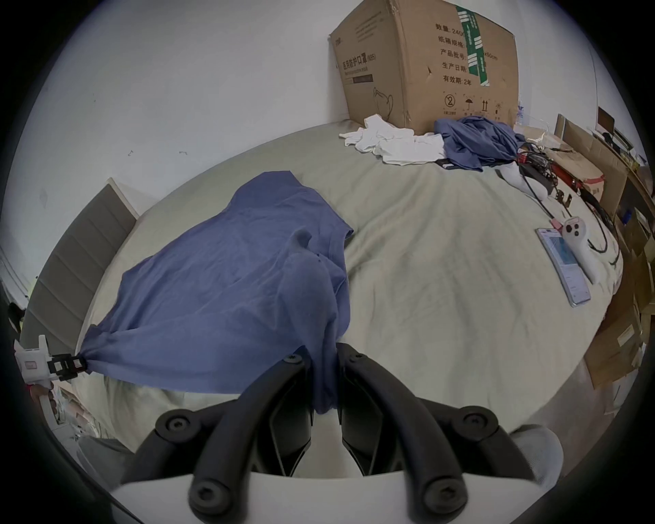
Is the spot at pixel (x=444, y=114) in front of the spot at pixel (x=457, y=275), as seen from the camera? No.
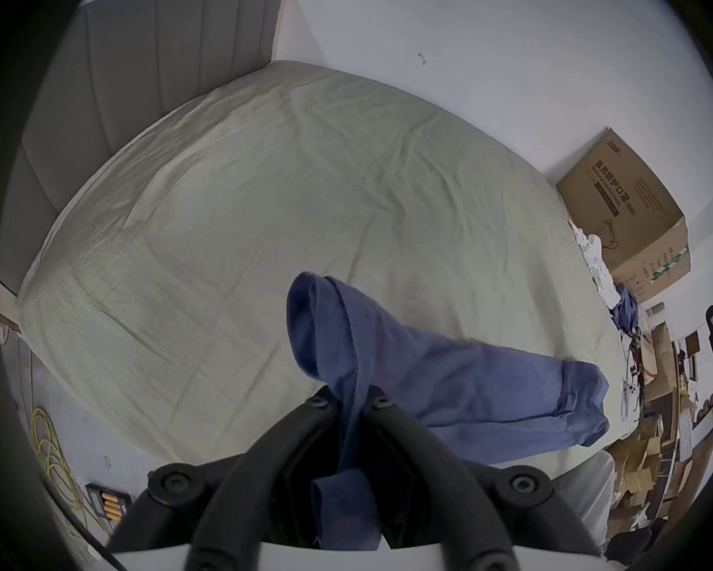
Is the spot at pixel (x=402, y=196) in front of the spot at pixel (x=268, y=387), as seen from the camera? No.
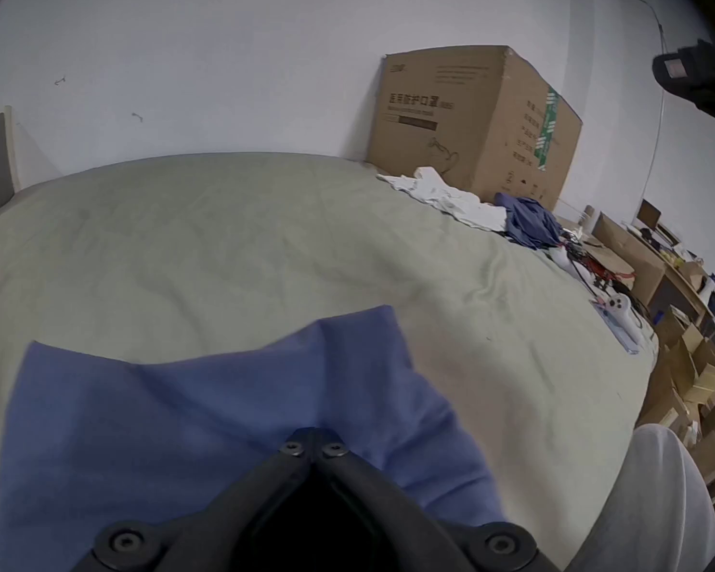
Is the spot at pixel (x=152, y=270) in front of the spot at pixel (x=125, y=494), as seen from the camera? No.
